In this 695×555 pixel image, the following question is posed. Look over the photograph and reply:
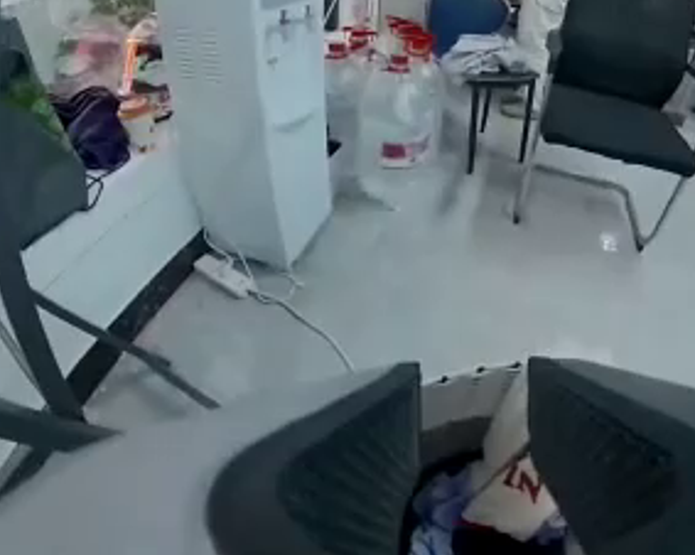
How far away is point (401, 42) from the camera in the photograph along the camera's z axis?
3.851 feet

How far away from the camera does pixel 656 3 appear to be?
2.332 ft

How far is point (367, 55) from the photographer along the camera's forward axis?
42.09 inches

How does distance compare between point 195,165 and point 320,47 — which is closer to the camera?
point 320,47

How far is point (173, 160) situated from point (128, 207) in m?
0.168

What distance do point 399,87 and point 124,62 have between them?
80.1 centimetres

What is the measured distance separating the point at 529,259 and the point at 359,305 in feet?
1.825

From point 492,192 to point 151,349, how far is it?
123.2 cm

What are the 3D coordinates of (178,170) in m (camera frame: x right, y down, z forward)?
(-0.455, -0.258, 0.963)

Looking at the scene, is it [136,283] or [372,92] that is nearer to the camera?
[136,283]

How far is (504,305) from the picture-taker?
0.983 metres

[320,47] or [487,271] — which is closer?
[320,47]

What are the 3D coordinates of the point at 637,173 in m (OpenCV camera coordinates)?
(1.370, -0.449, 1.362)

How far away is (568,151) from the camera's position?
1500mm

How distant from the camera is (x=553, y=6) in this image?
1.256 metres

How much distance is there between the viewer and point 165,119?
962 mm

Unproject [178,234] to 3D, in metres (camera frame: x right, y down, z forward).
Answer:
(-0.470, -0.102, 1.043)

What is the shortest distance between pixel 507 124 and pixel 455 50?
29.84 inches

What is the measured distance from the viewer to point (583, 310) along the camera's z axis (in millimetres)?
935

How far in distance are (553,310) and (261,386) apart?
2.559 ft

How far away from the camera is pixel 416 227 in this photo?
48.53 inches
